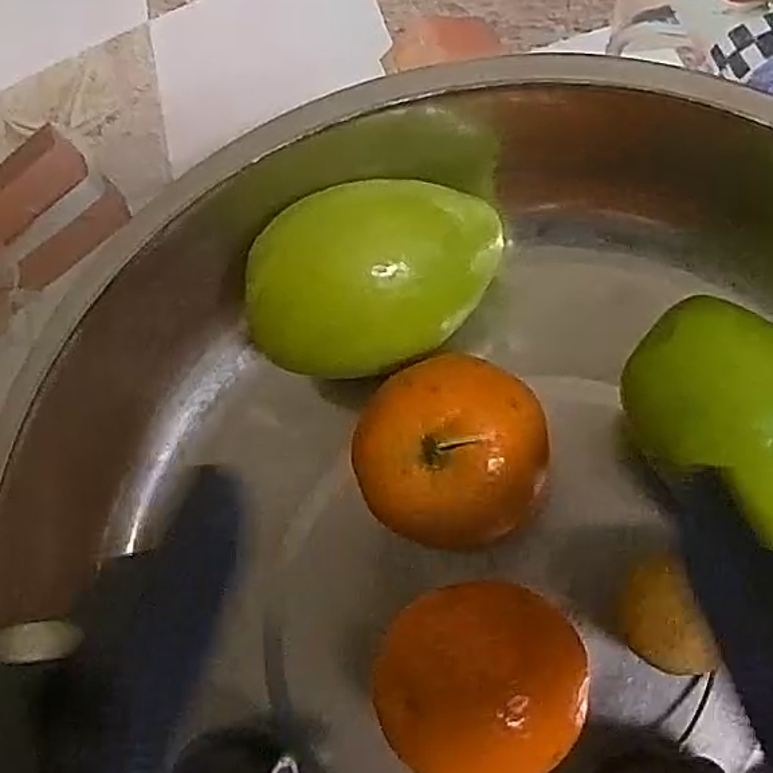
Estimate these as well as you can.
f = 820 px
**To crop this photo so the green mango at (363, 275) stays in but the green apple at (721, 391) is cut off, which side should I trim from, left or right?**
right

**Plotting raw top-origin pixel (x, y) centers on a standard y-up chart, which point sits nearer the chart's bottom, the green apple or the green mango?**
the green mango

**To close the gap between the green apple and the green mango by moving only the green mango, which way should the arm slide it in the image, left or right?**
right

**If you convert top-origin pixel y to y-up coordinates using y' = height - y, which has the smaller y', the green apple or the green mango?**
the green apple

